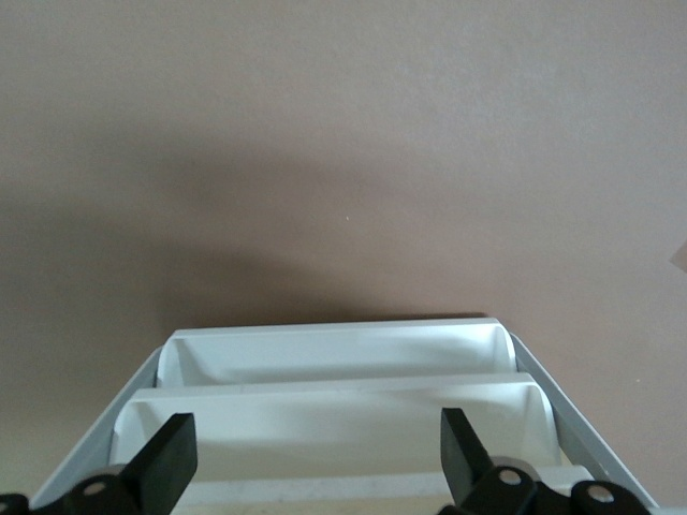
> Along the viewing direction, how far away is the point at (x=32, y=138)?
Maybe 27.9 cm.
> How far into the scene is the point at (x=18, y=466), counting from the camera?
Close to 37.4 cm.
> Kindly provide the distance between the point at (x=336, y=252) and the point at (x=540, y=486).
It comes to 22.4 cm.
> The point at (x=336, y=252) — depth?
31.2 cm, roughly.
> When you look at this picture and think about how far things are from the camera, which would you say is nearer, the point at (x=634, y=364) or the point at (x=540, y=486)?
It looks like the point at (x=540, y=486) is nearer.
> depth from camera for the point at (x=194, y=369)
The point at (x=194, y=369) sits about 31.5 cm away.
